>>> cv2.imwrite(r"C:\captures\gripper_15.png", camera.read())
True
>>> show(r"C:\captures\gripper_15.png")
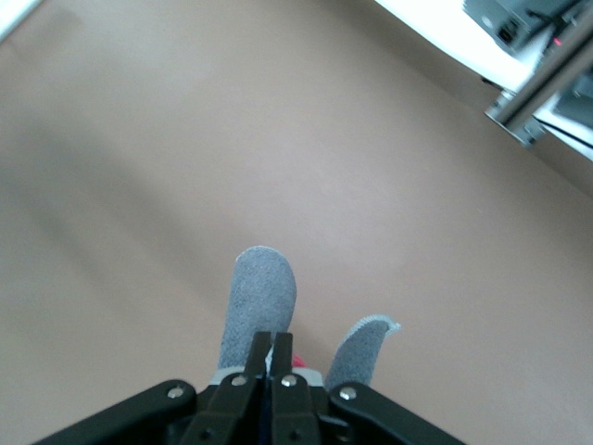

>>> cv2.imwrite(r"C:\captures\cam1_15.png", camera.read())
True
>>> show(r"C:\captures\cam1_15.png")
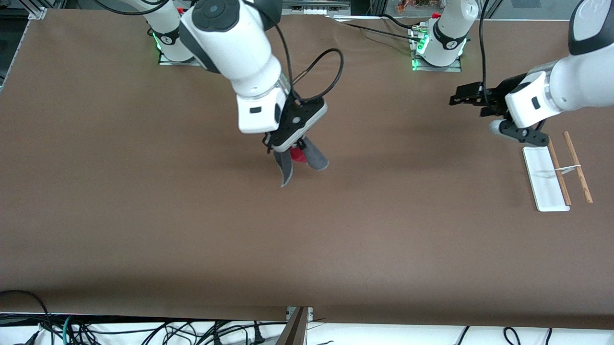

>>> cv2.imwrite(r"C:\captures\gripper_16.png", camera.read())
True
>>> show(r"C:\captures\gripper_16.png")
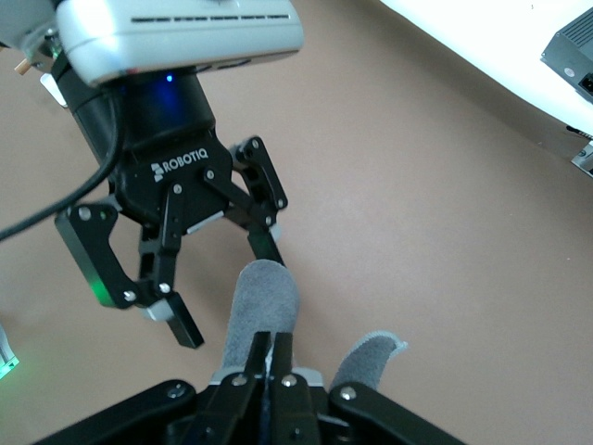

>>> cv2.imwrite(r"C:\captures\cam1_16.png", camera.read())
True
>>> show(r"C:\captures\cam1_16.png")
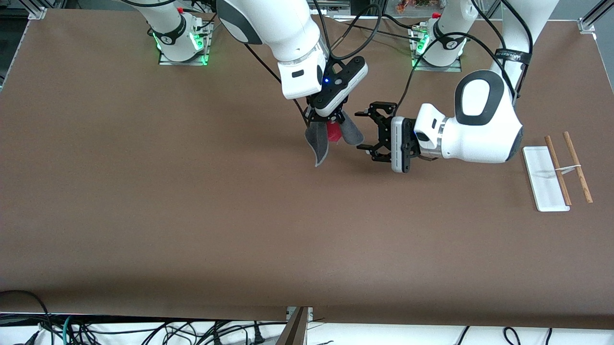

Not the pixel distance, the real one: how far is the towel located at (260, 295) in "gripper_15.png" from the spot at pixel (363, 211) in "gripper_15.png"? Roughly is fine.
42 cm
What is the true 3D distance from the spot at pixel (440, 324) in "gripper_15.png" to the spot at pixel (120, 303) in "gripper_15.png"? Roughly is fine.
49 cm
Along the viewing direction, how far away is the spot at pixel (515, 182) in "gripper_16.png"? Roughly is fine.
56 cm
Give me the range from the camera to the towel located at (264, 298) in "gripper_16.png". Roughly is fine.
17 cm
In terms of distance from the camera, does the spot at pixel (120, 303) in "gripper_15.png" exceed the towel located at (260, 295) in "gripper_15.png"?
Yep
